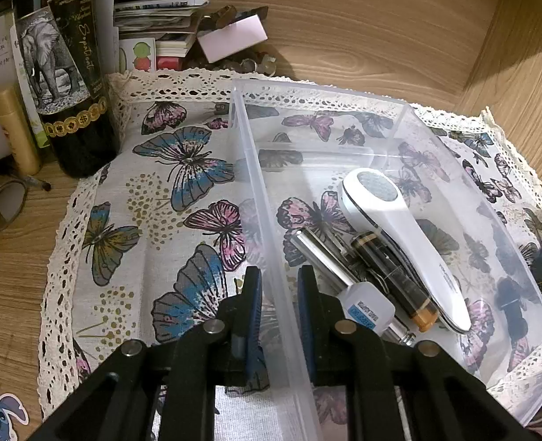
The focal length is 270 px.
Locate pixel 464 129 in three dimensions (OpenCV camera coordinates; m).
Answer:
(0.343, -0.157, 0.371)

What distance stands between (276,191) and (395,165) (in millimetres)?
137

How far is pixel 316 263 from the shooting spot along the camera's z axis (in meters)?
0.174

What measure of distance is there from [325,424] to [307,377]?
8.1cm

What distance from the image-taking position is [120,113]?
0.780ft

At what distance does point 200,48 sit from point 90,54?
0.444 feet

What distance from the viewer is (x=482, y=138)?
1.211 ft

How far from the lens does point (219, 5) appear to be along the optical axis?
265 millimetres

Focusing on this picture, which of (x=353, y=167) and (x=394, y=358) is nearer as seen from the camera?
(x=394, y=358)

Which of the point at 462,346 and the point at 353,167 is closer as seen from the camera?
the point at 462,346

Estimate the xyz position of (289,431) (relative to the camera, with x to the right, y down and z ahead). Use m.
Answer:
(0.008, 0.111, 0.110)

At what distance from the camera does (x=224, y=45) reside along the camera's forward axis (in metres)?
0.248

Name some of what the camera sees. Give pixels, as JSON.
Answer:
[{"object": "clear plastic bin", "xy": [410, 141]}]

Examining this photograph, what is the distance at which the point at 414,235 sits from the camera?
172mm

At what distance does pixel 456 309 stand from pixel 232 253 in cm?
16.2

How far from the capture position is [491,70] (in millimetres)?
323

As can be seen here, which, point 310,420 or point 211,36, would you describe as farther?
point 211,36

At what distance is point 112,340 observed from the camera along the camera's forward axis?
0.125 metres
